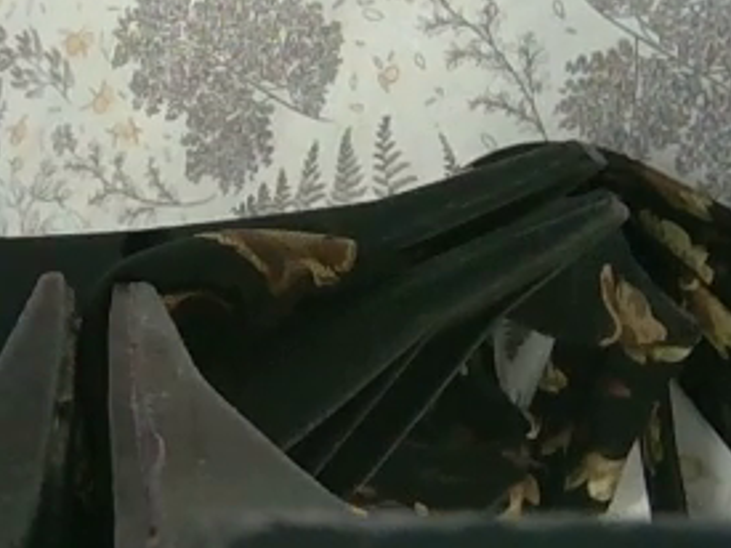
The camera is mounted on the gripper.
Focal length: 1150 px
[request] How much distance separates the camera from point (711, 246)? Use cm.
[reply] 39.9
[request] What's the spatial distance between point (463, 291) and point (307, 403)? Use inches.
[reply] 1.4
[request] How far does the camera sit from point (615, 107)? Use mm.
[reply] 459
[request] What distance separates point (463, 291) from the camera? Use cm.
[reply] 19.5
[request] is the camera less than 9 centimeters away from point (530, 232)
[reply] No.
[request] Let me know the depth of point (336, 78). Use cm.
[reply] 52.9
